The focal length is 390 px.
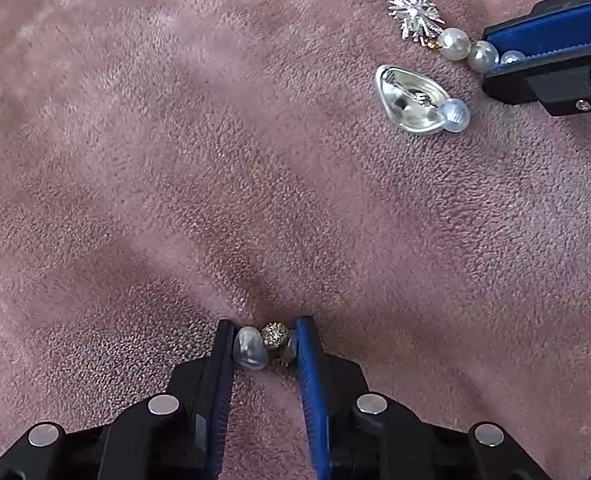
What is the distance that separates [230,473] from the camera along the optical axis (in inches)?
4.32

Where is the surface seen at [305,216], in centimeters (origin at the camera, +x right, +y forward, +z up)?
(0.3, 11.3, 0.7)

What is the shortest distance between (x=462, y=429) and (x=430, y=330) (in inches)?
1.56

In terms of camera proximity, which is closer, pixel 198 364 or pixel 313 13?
pixel 198 364

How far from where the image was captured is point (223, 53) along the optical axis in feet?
0.373

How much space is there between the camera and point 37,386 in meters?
0.108

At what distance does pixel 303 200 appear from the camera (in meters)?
0.113

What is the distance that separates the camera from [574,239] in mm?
107

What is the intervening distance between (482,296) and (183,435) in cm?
9.3

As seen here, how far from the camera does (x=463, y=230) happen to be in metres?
0.111

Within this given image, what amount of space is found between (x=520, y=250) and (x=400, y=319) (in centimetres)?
4.5

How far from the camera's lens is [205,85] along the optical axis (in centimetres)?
11.4

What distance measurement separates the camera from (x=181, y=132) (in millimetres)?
114

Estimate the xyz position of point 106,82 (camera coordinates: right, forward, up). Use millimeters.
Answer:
(-64, 114, 54)

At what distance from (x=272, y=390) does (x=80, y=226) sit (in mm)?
80

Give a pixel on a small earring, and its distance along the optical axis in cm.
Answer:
(266, 344), 11.0 cm
